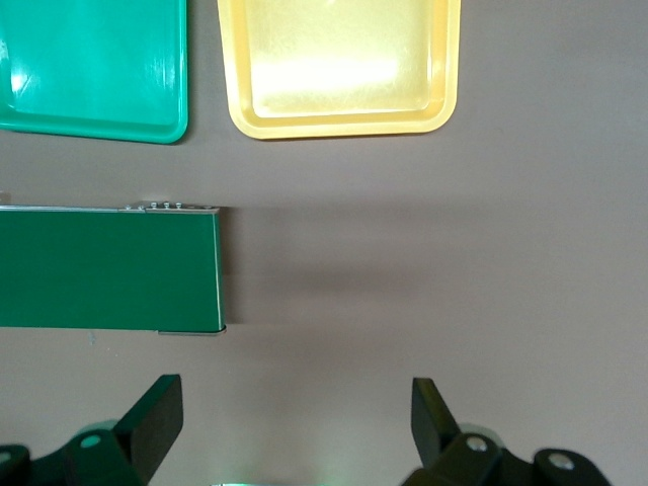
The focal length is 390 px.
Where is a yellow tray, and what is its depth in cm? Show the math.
Position in the image: (318, 68)
Opposite edges: (225, 69), (457, 69)
Size in the image = 457 - 225 = 232 px
Real size ≈ 26.4 cm
Distance = focal length · real size / size in the image = 390 · 26.4 / 232 = 44.4 cm
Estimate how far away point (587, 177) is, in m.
0.50
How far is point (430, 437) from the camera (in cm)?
12.1
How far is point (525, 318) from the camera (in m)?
0.55
